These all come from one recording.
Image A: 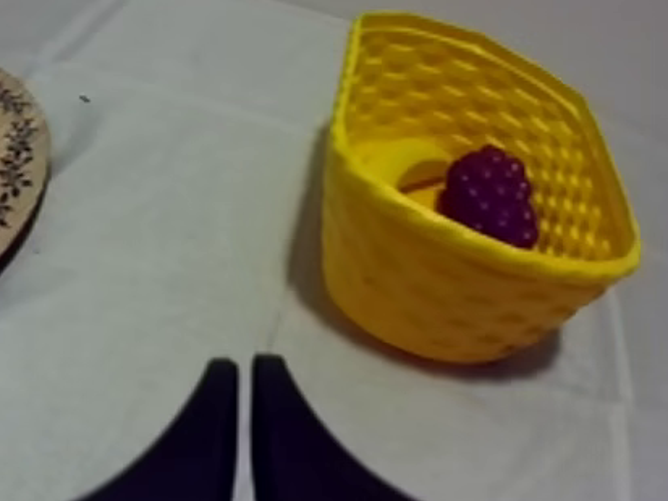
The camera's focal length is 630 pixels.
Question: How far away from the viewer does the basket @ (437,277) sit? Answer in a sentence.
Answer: Seen from the camera, the basket @ (437,277) lies at a depth of 0.287 meters.

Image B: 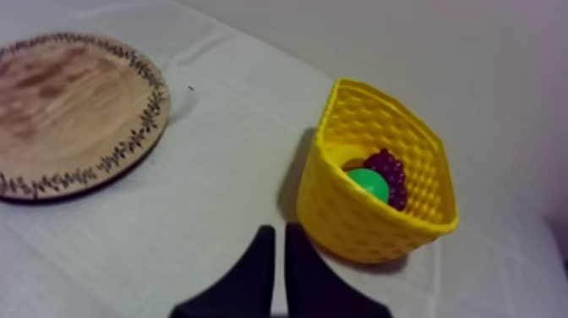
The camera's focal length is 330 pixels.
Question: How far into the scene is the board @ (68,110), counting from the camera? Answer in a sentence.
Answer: Looking through the camera, the board @ (68,110) is about 0.314 meters away.

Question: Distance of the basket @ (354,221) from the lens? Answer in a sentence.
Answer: Looking through the camera, the basket @ (354,221) is about 0.294 meters away.

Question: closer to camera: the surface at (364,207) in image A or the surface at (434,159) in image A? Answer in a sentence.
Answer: Between the surface at (364,207) in image A and the surface at (434,159) in image A, the one that comes first in depth is the surface at (364,207) in image A.

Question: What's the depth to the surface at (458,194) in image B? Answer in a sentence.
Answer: The distance between the lens and the surface at (458,194) in image B is 0.560 meters.

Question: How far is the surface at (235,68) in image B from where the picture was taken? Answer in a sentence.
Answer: The camera sees the surface at (235,68) in image B at a depth of 0.515 meters.

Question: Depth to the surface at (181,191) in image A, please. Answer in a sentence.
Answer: By my estimate, the surface at (181,191) in image A is 0.382 meters from the camera.

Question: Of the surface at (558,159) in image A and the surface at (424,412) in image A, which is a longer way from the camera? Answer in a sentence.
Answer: Looking at the surface at (558,159) in image A and the surface at (424,412) in image A, the one further back is the surface at (558,159) in image A.

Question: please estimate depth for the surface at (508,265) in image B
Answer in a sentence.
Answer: The surface at (508,265) in image B has a depth from the camera of 0.478 meters.

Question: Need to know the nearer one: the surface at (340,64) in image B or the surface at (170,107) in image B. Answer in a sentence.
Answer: Between the surface at (340,64) in image B and the surface at (170,107) in image B, the one that comes first in depth is the surface at (170,107) in image B.

